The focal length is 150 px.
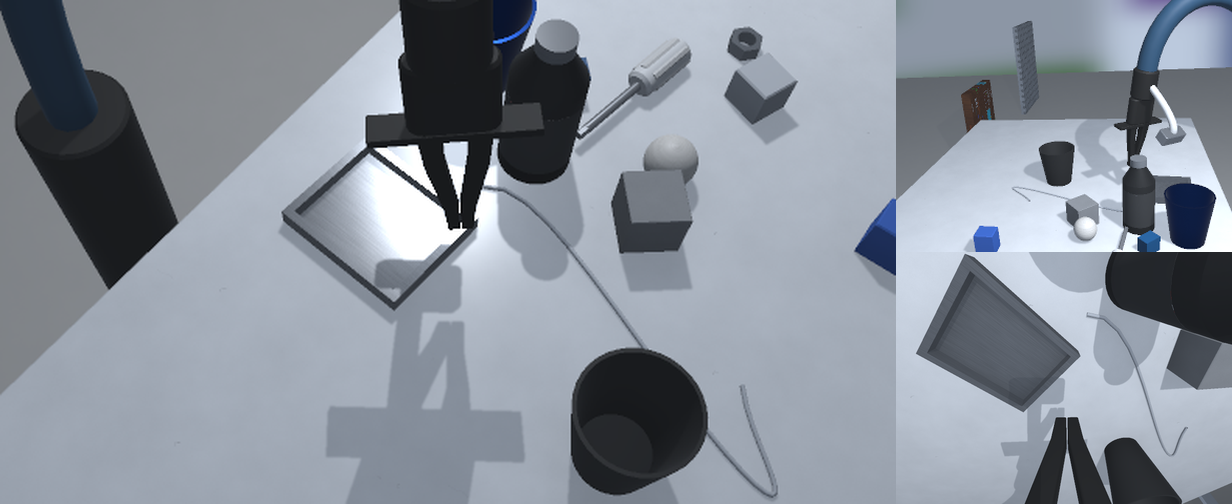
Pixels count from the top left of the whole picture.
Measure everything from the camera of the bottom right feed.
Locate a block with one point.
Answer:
(1201,361)

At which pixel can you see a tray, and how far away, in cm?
(995, 338), 14.7 cm

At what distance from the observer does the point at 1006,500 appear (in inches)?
13.07

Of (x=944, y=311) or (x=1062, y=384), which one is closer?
(x=944, y=311)

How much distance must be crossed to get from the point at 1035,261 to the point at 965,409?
182 mm

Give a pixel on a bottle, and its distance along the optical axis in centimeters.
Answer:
[1175,289], 6.0 centimeters

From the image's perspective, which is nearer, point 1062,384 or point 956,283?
point 956,283

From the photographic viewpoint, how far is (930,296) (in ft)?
0.418

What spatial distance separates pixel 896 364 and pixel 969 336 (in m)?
0.087

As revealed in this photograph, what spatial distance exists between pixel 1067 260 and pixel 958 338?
0.120 m

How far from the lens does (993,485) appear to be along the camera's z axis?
0.967 feet

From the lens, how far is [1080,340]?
15.7 centimetres

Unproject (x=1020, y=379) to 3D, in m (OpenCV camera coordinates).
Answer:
(-0.050, 0.002, 0.173)

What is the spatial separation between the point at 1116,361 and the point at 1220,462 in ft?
1.206

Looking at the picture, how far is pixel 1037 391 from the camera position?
169 mm

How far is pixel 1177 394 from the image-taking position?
20.8cm

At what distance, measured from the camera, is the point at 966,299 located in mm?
128

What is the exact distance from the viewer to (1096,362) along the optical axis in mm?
172

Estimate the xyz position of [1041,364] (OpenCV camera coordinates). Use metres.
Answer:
(-0.024, -0.014, 0.165)

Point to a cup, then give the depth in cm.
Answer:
[1136, 476], 19.2 cm
